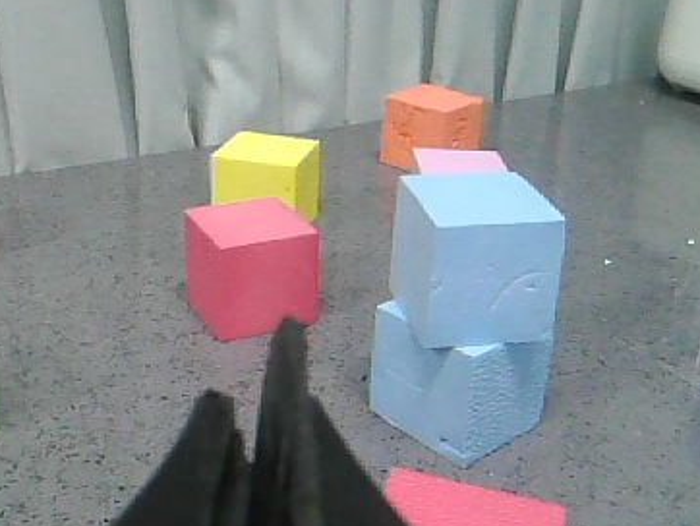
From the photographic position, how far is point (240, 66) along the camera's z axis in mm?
837

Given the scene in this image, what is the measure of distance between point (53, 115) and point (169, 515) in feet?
2.350

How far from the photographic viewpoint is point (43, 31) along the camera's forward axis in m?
0.721

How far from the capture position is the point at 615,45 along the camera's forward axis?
3.618 ft

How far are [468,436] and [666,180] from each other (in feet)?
1.515

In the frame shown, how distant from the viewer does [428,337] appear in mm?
424

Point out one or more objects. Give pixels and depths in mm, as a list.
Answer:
- pebbly blue block [461,383]: 433 mm
- yellow cube [267,175]: 640 mm
- smoother blue block [476,258]: 411 mm

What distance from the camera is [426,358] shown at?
445 millimetres

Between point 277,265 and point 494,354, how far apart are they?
0.150m

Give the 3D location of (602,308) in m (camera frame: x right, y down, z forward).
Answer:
(0.154, 0.028, 0.602)

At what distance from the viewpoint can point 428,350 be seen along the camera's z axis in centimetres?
44.3

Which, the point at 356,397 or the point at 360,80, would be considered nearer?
the point at 356,397

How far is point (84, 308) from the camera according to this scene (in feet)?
1.840

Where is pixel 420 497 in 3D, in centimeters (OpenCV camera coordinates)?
(2.4, 8.1, 33.1)

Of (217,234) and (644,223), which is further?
(644,223)

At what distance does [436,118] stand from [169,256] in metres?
0.266

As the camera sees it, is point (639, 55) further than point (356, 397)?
Yes

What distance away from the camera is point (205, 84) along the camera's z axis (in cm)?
83.9
